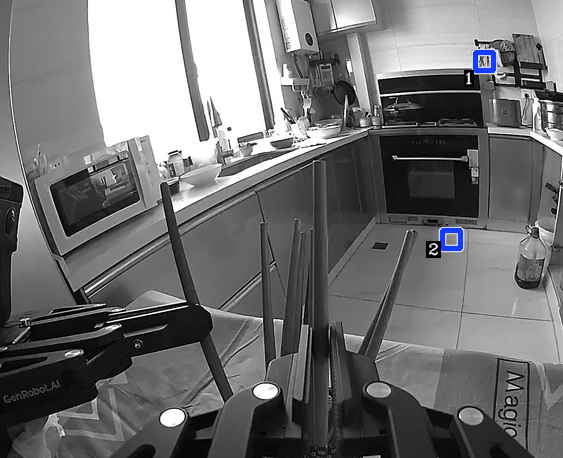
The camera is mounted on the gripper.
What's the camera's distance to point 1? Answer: 5.5 ft.
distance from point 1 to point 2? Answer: 4.9 ft.
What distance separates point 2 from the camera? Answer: 6.0 ft.
